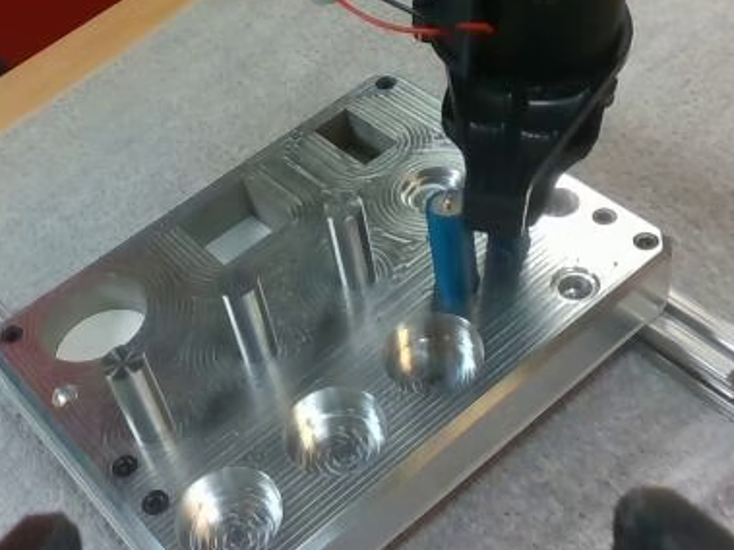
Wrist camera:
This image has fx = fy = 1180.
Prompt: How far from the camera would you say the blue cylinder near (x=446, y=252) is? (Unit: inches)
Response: 18.7in

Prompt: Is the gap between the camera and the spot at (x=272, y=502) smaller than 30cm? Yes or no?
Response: no

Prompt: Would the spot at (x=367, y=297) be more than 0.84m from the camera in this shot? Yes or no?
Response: no

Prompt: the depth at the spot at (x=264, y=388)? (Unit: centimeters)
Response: 47.6cm

